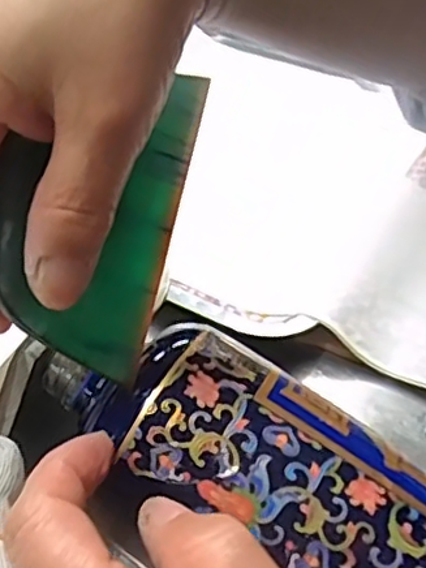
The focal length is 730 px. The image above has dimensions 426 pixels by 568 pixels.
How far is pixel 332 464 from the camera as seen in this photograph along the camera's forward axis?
8.97 inches

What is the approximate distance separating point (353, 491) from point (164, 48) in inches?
5.42

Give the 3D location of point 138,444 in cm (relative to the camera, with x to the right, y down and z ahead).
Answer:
(-2.3, 5.0, 22.3)

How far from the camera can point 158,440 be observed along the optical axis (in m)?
0.222

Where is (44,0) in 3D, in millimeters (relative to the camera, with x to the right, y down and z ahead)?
(-42, -69, 176)

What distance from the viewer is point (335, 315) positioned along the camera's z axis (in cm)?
43.2

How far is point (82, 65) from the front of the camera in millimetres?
181

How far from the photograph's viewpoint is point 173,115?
231 mm

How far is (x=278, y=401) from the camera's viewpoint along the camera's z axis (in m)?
0.237

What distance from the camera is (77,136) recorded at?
186 millimetres

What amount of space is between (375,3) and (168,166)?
3.04 inches

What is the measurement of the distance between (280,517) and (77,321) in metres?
0.083

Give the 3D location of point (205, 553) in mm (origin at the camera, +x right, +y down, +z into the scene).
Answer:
(-3, 67, 182)

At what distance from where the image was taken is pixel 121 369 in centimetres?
22.1

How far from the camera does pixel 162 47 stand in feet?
0.618
